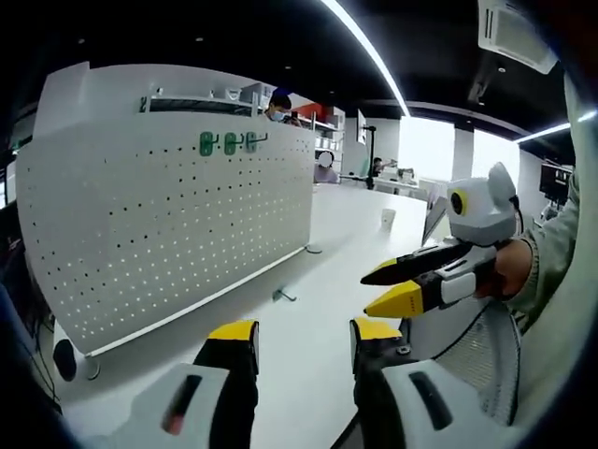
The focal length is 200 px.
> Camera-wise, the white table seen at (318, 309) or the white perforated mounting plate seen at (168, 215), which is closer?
The white perforated mounting plate
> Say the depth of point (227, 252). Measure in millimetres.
394 millimetres
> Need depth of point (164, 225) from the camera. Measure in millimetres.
269 millimetres
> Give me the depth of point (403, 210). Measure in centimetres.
125.8 centimetres
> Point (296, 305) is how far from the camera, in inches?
15.4 inches
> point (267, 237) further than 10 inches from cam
Yes
